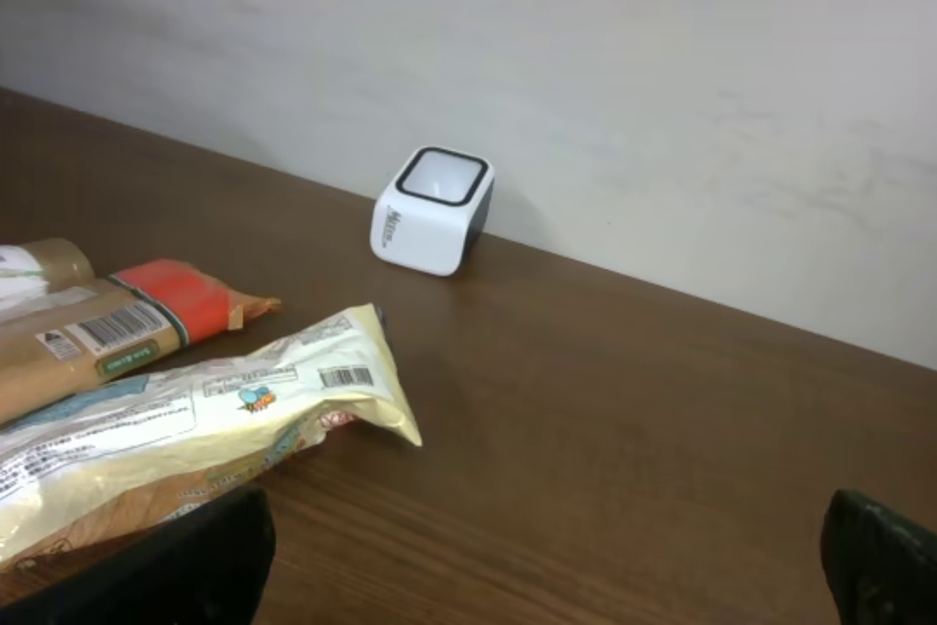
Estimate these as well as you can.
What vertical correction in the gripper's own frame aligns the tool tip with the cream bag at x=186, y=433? 84 mm down
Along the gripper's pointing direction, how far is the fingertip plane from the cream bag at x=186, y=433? 134 mm
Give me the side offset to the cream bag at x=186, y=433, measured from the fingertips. 163 mm to the left
